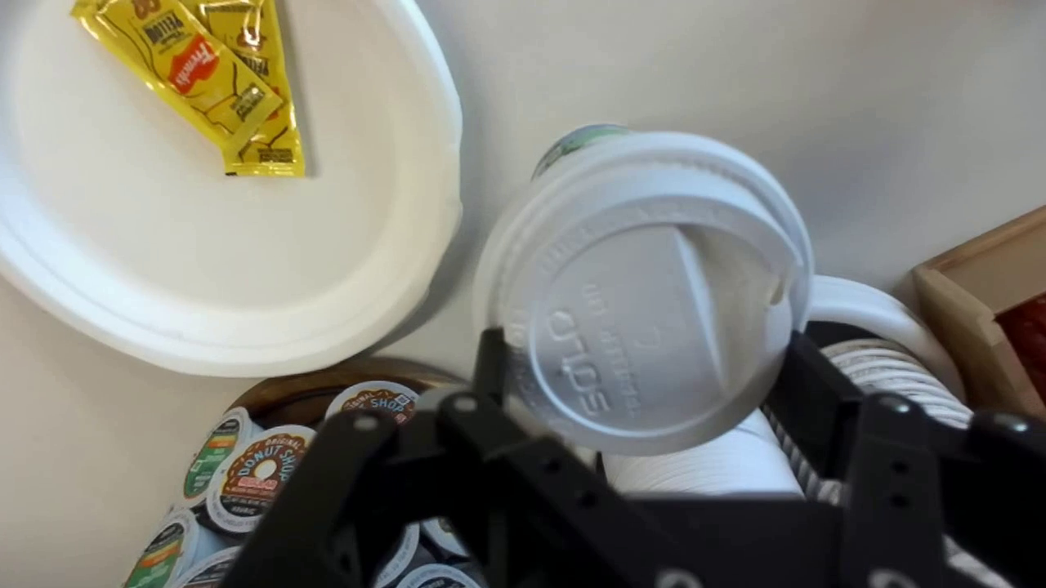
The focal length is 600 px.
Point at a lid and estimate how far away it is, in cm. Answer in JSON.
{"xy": [645, 286], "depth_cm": 14.6}
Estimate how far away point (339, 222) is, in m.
0.288
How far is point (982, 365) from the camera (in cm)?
29.6
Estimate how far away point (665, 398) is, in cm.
16.2
